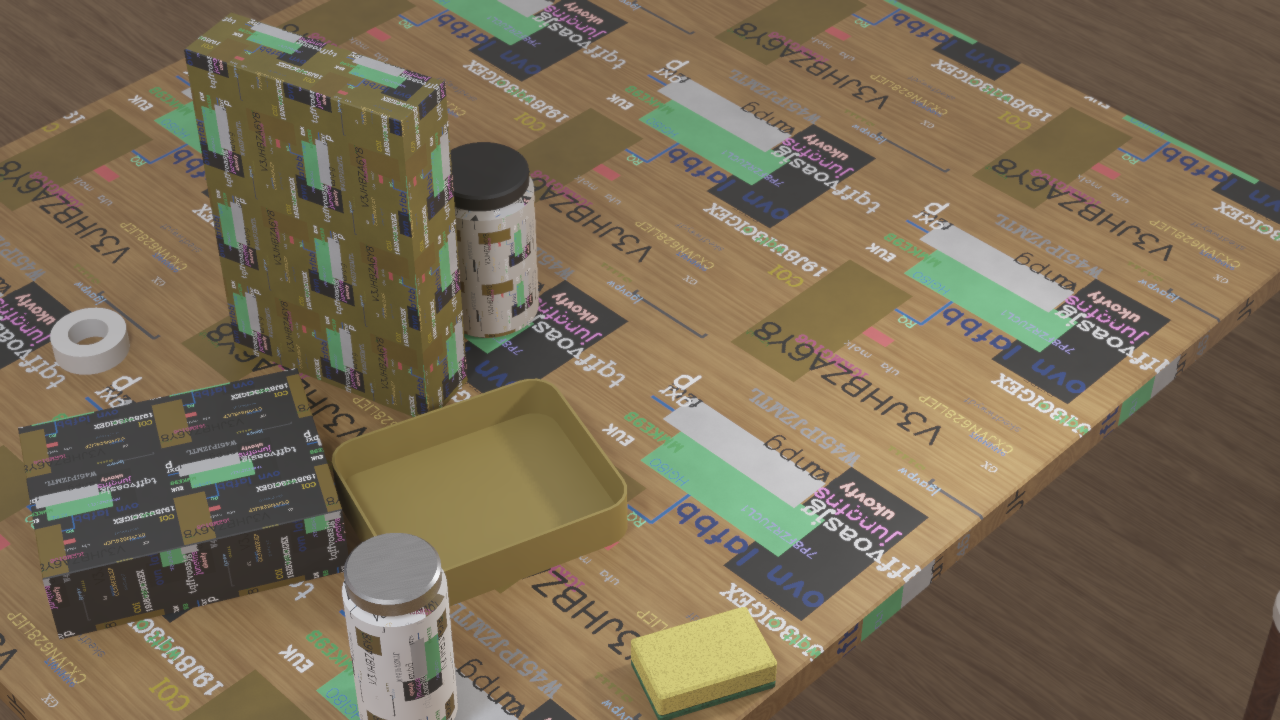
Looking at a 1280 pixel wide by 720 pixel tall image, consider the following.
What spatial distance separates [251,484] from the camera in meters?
1.492

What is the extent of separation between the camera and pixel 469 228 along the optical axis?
1.623 meters

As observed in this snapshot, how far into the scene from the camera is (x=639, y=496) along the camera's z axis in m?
1.572

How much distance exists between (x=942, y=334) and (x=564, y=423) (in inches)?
12.82

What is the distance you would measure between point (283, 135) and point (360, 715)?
0.417 metres

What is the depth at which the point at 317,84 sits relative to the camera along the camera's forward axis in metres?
1.472

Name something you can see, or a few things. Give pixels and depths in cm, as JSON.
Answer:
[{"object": "tray", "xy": [487, 486], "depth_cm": 157.5}]

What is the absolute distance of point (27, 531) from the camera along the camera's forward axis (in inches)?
60.84

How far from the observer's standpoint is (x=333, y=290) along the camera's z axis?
1588 millimetres

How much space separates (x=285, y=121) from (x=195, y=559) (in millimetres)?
315

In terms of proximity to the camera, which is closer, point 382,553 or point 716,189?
point 382,553

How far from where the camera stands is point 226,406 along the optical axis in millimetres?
1552

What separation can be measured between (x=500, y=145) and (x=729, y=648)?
0.462 m

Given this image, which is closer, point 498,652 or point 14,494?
point 498,652

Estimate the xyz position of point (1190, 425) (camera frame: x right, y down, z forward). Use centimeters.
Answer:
(78.3, 9.3, 299.7)

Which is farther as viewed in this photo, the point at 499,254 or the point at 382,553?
the point at 499,254

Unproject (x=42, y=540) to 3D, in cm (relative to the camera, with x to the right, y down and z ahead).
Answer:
(-41.2, 12.4, 145.2)

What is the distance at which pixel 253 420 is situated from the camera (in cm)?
154.1
